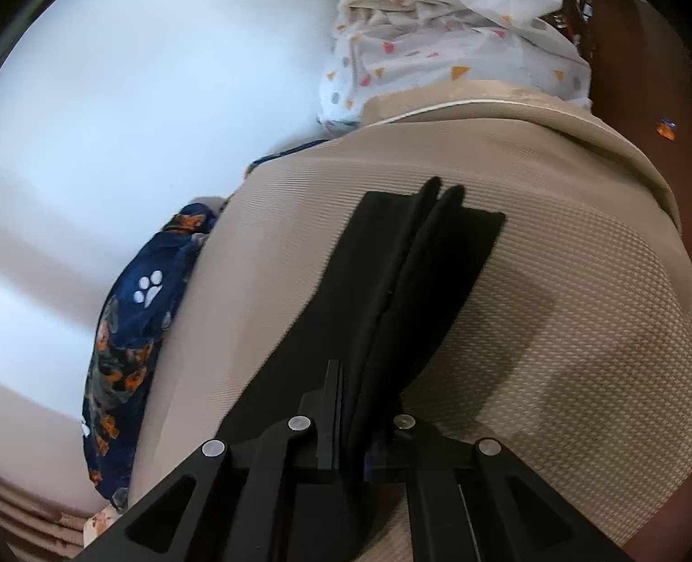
Operator: does the camera sit more than 8.3 centimetres from point (538, 205)
Write 1 for yes and 0 for no.
Robot: 1
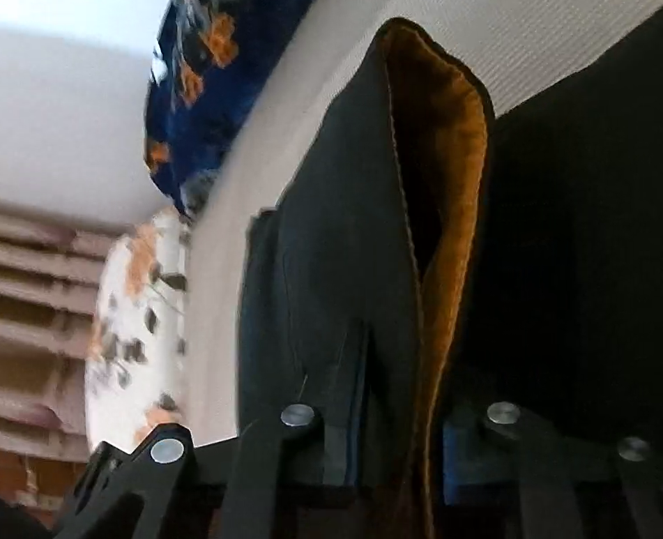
Operator: does the camera sit more than 16 centimetres from point (441, 339)
Write 1 for yes and 0 for no.
Robot: 0
